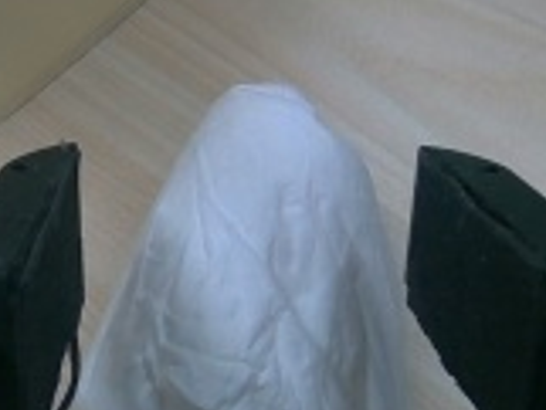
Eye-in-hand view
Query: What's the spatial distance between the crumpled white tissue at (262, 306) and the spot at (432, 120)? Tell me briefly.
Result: I get 75mm.
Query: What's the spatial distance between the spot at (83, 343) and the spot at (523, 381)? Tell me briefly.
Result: I get 90mm.
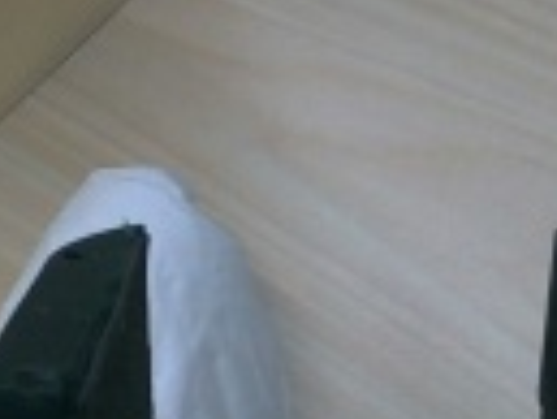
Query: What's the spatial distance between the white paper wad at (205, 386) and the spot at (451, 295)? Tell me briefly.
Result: I get 59mm.
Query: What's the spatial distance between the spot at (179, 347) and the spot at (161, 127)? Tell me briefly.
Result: I get 77mm.
